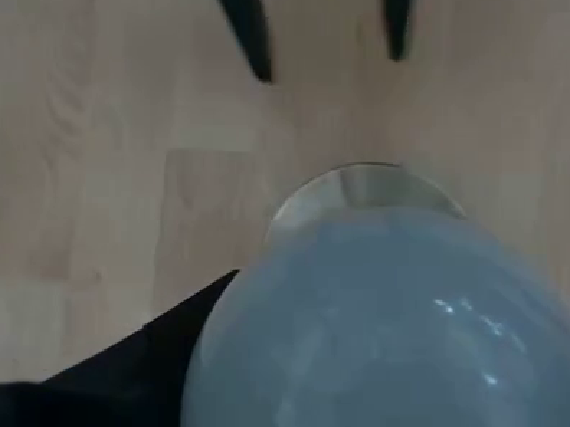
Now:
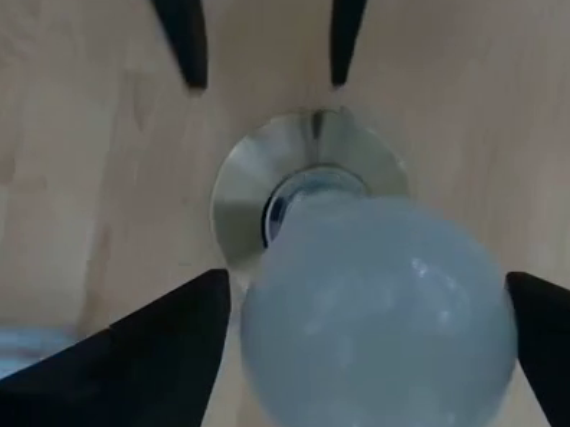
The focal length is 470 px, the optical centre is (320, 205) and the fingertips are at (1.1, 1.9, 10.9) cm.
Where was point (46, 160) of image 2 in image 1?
[98, 253]
